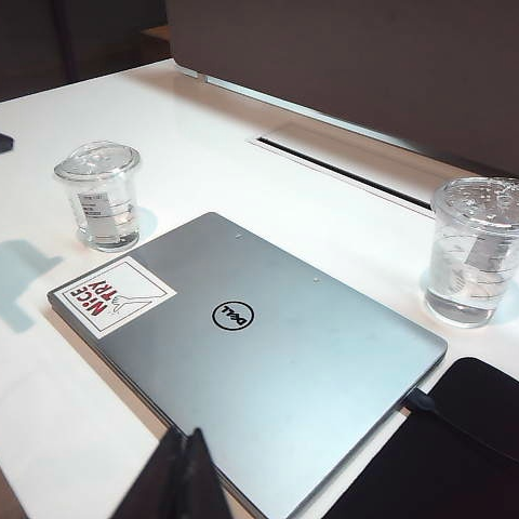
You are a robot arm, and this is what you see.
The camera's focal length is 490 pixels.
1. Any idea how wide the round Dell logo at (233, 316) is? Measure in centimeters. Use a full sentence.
The round Dell logo at (233, 316) measures 3.9 centimeters across.
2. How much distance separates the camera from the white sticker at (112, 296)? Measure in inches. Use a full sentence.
Along the camera's viewing axis, the white sticker at (112, 296) is 19.6 inches out.
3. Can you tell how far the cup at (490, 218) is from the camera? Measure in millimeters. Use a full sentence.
The camera is separated from the cup at (490, 218) by 410 millimeters.
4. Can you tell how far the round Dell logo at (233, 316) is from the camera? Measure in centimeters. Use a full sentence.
The estimated depth of the round Dell logo at (233, 316) from the camera is 47.1 centimeters.
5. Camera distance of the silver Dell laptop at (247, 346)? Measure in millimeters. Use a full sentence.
In this image, the depth of the silver Dell laptop at (247, 346) is roughly 440 millimeters.
